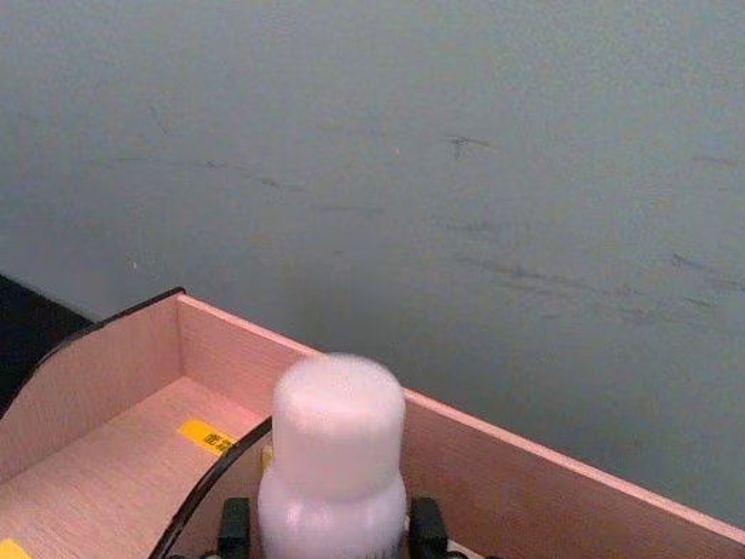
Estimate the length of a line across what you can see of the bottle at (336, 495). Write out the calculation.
Real size ≈ 3.9 cm
Edge pixels: (258, 497), (405, 494)
Size in pixels = sqrt((405 - 258)^2 + (497 - 494)^2) = 147 px
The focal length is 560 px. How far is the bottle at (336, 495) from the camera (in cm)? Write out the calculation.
Distance from the camera = focal length * real size / size in pixels = 560 * 3.9 / 147 = 14.9 cm
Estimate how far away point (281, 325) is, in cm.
40.6
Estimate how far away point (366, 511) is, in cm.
14.4
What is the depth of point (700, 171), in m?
0.222
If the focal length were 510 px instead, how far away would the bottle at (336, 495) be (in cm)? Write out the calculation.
Distance from the camera = focal length * real size / size in pixels = 510 * 3.9 / 147 = 13.5 cm
